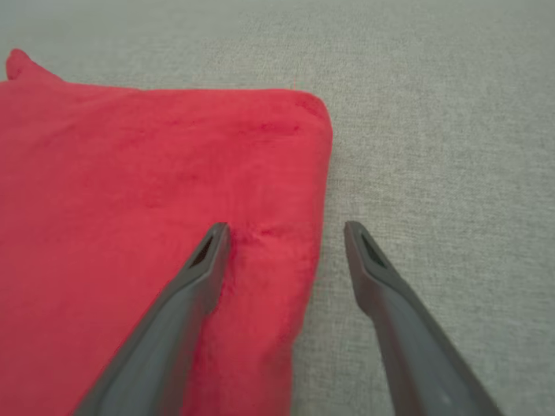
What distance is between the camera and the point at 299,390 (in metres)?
0.10

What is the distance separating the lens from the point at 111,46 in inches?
9.89

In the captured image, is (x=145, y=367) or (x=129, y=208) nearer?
(x=145, y=367)

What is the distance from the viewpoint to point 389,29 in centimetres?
23.0

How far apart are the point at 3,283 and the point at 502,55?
12.23 inches

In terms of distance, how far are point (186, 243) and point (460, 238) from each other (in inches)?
4.46

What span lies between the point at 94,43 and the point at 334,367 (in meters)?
0.33

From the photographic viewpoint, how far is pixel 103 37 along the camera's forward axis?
0.884ft

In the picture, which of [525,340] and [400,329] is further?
[525,340]

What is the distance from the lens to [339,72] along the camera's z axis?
19.4 centimetres

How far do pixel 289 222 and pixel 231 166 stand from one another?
36 millimetres

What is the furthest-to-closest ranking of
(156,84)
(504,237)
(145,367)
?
(156,84), (504,237), (145,367)

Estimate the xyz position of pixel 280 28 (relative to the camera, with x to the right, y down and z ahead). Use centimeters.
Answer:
(0.3, -15.6, 24.4)

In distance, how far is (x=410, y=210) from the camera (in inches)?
5.14

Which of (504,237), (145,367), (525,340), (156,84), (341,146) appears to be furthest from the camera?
(156,84)

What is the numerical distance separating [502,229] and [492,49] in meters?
0.16

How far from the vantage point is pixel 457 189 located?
5.28 inches

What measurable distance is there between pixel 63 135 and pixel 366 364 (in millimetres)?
160

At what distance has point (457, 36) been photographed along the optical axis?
218 mm

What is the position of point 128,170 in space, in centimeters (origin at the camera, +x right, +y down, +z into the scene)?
(-6.3, -1.6, 12.0)

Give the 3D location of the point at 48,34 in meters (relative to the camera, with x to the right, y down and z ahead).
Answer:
(-0.248, -0.188, 0.295)

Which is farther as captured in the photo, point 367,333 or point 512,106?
point 512,106

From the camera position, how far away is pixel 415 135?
0.15 m
